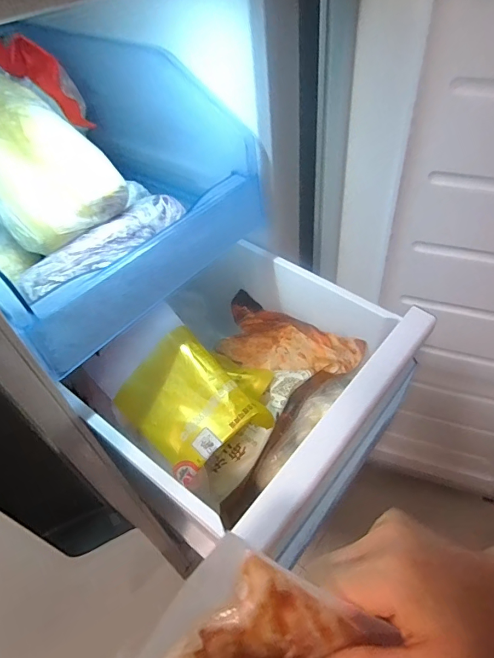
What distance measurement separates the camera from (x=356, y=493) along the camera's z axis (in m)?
0.868

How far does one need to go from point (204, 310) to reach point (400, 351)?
11.82 inches

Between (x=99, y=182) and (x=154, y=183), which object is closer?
(x=99, y=182)

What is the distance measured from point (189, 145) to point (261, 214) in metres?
0.109

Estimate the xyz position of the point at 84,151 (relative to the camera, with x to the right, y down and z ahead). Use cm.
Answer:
(-14.7, -16.0, 40.0)

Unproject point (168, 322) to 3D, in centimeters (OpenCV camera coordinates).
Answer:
(-8.1, -0.6, 44.4)

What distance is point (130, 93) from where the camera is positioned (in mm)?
494

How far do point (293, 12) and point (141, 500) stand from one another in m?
0.463

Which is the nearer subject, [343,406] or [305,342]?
[343,406]

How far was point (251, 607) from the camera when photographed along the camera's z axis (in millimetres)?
185

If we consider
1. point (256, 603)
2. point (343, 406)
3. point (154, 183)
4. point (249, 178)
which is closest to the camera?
point (256, 603)

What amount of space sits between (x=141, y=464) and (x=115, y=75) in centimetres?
42.4

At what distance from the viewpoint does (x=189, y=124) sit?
46.2cm

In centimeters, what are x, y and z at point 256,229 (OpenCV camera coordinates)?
(1.2, -11.4, 49.0)

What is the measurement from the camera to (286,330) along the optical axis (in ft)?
1.744

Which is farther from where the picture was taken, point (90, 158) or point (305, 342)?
point (305, 342)

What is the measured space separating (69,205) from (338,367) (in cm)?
32.2

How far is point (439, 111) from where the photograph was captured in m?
0.367

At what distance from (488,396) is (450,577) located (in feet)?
1.462

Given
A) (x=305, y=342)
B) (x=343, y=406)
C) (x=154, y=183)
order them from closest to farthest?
(x=343, y=406)
(x=305, y=342)
(x=154, y=183)

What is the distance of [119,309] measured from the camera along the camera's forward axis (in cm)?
37.7

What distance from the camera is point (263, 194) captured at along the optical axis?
47.0 cm

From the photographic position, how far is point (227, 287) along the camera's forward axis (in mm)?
573
